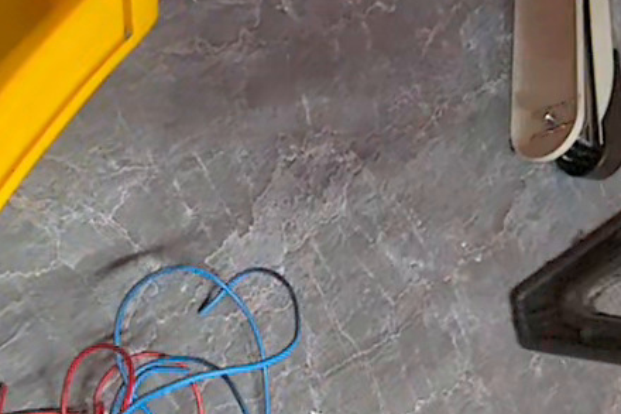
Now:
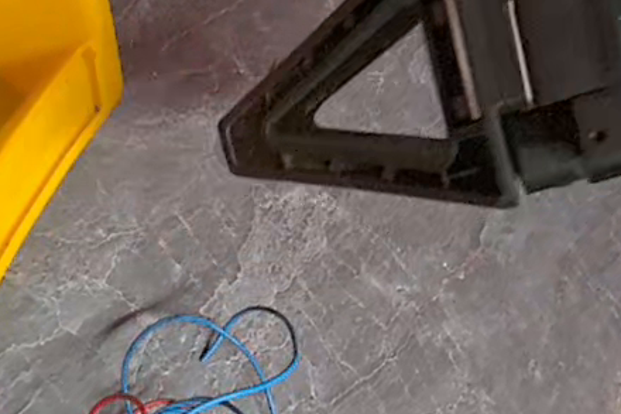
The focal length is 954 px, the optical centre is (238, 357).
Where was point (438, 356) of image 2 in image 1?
[441, 339]
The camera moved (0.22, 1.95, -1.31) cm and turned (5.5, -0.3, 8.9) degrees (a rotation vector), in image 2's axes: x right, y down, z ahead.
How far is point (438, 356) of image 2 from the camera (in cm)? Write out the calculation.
Match in image 1: (441, 339)
Lens distortion: small
Corrected for the turn = (441, 339) rotated by (-5.5, 0.3, -8.9) degrees = (448, 399)
Shift in y = 399 - 356 = 43 px
Pixels from centre = 399 - 357 = 42 px
Depth = (focal length * move down - pixels from centre * move ahead) / shift = (954 * 1.95 - 42 * (-1.31)) / 43 = (1860.3 - (-55.02)) / 43 = 1915.32 / 43 = 44.5 cm
